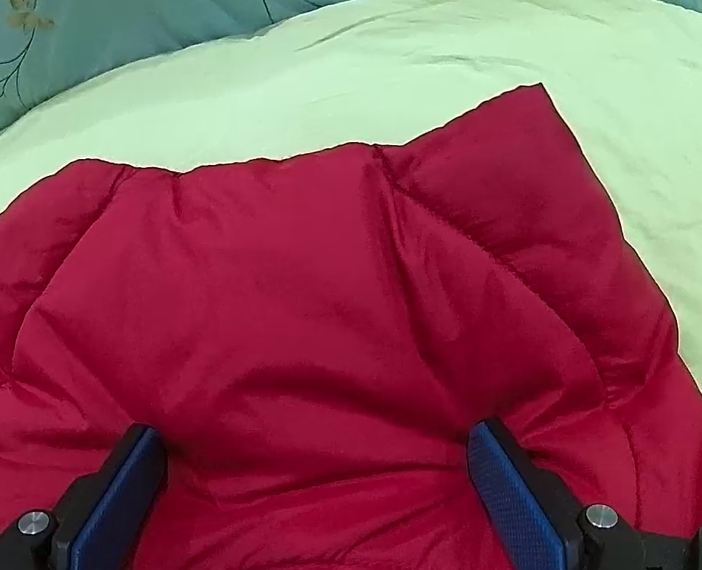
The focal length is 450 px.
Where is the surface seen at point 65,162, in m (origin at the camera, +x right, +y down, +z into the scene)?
(-0.241, -0.109, 0.323)

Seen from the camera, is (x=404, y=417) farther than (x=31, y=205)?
No

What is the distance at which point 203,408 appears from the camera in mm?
109

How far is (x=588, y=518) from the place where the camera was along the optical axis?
70 millimetres

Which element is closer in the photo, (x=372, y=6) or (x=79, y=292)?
(x=79, y=292)

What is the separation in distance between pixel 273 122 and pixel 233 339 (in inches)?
8.51

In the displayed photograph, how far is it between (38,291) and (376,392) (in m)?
0.118

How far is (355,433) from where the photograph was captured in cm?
11.1

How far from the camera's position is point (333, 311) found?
0.380 ft

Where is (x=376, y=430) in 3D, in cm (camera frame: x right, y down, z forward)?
(0.7, 3.7, 11.3)

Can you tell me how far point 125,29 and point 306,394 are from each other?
0.419 metres

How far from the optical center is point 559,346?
112 mm

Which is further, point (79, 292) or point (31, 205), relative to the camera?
point (31, 205)

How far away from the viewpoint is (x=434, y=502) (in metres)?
0.105

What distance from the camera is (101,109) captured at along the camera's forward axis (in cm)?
35.3

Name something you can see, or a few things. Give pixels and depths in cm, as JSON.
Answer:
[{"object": "jacket", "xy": [303, 316], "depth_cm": 11.5}]

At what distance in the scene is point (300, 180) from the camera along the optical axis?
13.3 centimetres

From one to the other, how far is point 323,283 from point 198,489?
0.065m
